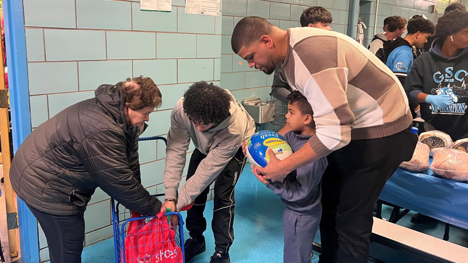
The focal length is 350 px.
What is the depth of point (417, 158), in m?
2.053
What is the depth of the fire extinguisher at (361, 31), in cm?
460.5
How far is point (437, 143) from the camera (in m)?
2.295
